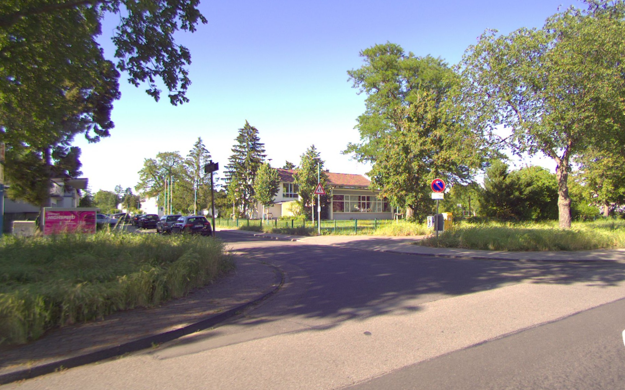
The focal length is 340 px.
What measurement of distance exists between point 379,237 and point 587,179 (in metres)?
38.3

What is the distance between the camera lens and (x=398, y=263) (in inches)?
375

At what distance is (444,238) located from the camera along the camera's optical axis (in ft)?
46.2

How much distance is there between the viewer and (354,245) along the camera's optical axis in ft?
50.4

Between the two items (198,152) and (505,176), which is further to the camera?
(198,152)

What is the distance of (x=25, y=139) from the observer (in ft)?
32.6

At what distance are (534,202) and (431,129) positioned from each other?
14697 mm

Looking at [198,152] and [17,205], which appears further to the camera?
[198,152]

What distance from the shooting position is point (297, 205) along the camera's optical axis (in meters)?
51.1

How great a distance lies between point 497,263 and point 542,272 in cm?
139

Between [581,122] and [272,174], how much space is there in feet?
82.9

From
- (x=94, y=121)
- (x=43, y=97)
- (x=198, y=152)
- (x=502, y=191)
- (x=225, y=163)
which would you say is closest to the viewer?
(x=43, y=97)

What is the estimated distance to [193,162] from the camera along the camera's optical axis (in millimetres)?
61182

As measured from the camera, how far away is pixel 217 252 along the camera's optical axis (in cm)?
884

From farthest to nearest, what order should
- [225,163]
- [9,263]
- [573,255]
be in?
1. [225,163]
2. [573,255]
3. [9,263]

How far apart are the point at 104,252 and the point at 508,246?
43.8ft

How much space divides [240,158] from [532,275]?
61135mm

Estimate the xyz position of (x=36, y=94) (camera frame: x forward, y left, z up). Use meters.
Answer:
(9.24, 7.53, 2.63)

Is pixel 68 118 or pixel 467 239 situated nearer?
pixel 467 239

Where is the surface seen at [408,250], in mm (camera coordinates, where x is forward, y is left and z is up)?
(13052, -3643, -2029)

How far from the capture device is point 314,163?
3087 centimetres

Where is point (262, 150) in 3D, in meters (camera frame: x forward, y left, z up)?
(67.83, 9.92, 8.61)

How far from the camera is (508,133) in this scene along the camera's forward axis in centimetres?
1472
